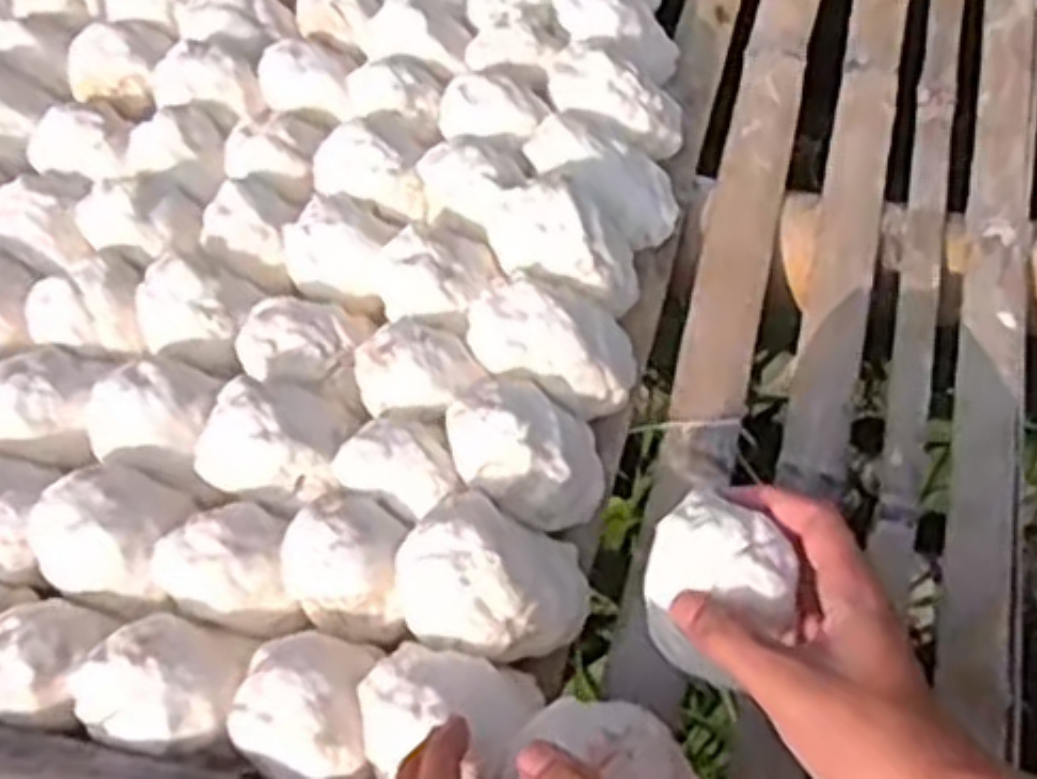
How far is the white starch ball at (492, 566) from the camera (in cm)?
62.6
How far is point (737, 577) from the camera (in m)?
0.539
